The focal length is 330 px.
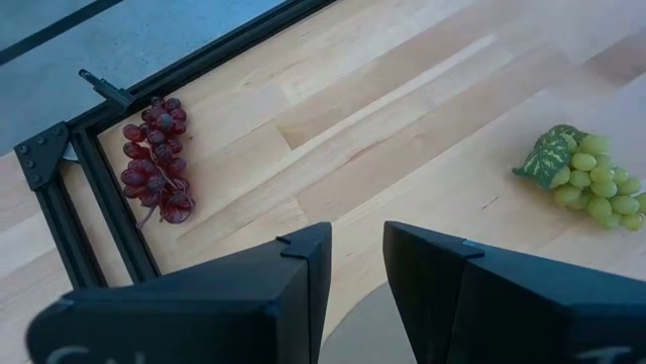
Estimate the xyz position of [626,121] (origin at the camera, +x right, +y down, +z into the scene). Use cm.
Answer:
(34.3, -7.1, 36.9)

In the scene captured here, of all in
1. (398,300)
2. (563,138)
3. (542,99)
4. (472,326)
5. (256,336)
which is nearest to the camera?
(256,336)

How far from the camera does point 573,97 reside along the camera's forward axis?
0.380m

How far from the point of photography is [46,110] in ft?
4.659

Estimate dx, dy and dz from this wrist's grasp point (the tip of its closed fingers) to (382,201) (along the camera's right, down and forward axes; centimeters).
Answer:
(5.2, 0.0, 24.9)

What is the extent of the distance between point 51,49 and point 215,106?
166.9 centimetres

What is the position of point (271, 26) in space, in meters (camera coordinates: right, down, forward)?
(-0.069, -0.199, 0.411)

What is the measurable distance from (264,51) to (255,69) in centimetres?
2.8

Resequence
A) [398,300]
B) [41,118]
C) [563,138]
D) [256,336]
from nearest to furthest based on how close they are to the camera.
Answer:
[256,336], [398,300], [563,138], [41,118]

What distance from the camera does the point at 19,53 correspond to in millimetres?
1499

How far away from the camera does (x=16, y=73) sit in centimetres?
148.3

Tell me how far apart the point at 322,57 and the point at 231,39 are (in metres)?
0.115

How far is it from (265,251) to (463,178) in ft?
1.095

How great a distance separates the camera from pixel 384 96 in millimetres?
391

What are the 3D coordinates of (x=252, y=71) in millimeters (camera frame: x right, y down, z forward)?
(-91, -141, 407)

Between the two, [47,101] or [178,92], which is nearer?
[178,92]

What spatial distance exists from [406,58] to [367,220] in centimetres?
20.9

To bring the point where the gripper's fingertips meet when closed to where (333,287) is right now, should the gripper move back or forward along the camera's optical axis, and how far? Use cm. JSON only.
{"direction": "forward", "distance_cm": 22.9}

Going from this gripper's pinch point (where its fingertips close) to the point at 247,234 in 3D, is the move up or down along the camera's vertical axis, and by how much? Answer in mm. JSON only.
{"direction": "down", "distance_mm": 35}

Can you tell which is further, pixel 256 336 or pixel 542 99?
pixel 542 99

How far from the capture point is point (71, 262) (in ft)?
1.098

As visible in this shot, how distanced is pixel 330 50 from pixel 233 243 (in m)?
0.262

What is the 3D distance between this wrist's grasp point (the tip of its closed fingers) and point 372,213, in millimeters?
250

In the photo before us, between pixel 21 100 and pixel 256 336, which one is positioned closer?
pixel 256 336

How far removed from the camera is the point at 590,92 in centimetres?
38.1

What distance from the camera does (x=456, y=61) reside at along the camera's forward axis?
39.9 cm

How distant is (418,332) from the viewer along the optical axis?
8.6 cm
